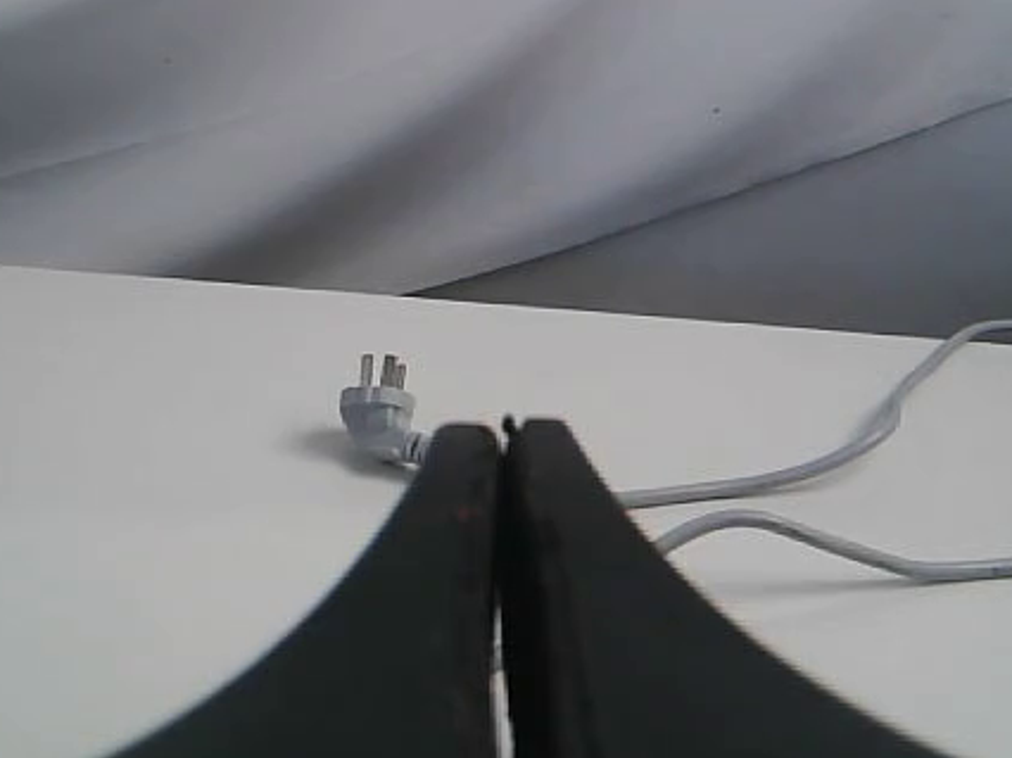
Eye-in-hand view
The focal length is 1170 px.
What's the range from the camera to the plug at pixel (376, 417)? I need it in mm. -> about 530 mm
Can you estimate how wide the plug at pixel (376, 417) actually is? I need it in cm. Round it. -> about 3 cm
